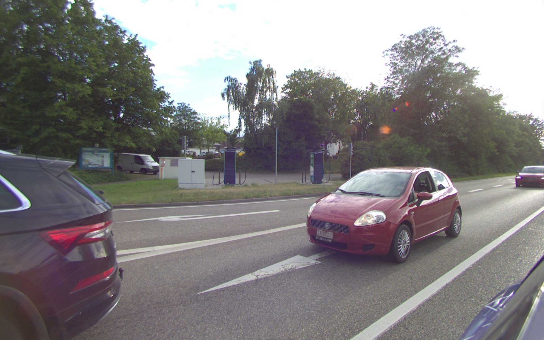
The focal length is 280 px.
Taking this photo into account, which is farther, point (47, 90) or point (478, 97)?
point (478, 97)

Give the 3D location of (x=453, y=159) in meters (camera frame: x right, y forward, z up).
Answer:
(24.67, 37.52, 0.87)

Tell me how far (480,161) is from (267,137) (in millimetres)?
31327

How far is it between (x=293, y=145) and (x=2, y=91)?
89.6 feet

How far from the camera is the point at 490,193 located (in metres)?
14.4

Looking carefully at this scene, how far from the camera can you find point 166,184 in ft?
56.4

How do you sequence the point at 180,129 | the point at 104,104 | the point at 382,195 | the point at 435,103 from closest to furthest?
the point at 382,195
the point at 104,104
the point at 435,103
the point at 180,129

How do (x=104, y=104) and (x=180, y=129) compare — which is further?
(x=180, y=129)

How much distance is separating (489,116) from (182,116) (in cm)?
4513

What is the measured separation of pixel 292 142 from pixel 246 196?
1031 inches

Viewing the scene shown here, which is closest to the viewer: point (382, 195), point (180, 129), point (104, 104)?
point (382, 195)

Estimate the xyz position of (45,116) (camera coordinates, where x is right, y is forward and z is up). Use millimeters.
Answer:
(-14806, 18673, 3194)

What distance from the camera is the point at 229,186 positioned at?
16.4 meters

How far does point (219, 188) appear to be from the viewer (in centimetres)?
1474

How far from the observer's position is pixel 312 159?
20.2 meters

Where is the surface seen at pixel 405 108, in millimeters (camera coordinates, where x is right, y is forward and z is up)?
(18593, 38087, 7616)

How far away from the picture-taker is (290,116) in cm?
3862

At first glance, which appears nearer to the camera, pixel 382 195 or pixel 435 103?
pixel 382 195

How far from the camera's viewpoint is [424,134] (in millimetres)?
34053

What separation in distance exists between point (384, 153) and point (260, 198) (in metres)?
17.9

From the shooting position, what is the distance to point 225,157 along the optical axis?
1752cm

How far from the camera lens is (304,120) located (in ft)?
123

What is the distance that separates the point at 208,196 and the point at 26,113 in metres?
13.5
